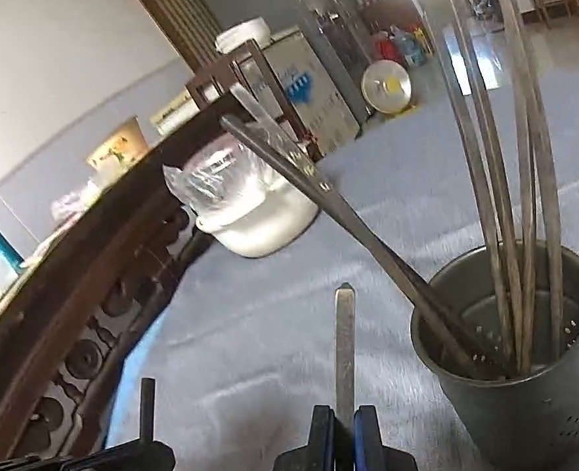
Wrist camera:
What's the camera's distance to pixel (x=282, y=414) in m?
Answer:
0.295
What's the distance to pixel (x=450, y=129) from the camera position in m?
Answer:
0.539
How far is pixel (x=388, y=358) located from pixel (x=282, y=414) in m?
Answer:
0.095
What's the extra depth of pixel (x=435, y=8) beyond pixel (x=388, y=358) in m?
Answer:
3.519
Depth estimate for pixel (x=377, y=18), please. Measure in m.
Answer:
3.765
